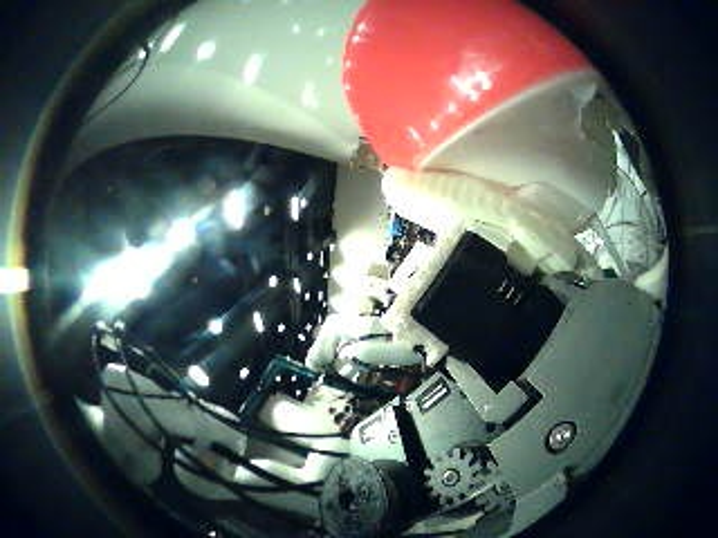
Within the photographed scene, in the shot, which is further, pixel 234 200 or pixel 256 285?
pixel 256 285

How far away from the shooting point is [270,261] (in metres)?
4.061

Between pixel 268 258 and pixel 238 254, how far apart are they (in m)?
0.882

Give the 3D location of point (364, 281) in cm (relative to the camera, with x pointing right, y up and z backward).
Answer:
(32.1, -60.6, -649.1)

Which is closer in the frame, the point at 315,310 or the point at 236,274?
the point at 236,274

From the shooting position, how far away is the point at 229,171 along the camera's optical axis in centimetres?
240.2

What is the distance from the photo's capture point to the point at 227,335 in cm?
308.3

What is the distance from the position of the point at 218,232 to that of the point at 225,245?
30.5cm

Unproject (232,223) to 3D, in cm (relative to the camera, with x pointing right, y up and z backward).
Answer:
(-228.4, 78.5, -266.5)

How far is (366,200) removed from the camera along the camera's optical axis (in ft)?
18.860

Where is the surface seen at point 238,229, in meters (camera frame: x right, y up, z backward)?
(-2.370, 0.725, -2.994)

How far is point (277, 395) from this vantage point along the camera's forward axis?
492.2 centimetres

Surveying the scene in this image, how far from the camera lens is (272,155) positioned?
10.402 ft

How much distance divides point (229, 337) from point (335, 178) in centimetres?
600.0

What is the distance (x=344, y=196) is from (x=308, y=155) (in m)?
2.086

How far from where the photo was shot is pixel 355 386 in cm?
58.1

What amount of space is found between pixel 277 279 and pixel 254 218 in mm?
1780

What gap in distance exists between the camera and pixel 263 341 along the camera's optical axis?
4.271 metres

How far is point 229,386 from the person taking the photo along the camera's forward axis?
121.98 inches

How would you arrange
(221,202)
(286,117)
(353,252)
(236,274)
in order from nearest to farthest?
(286,117)
(221,202)
(236,274)
(353,252)

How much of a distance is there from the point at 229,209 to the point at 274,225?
142.6 centimetres

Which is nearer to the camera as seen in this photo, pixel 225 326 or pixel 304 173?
pixel 225 326

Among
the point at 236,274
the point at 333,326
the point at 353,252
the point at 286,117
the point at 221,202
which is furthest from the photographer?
the point at 353,252
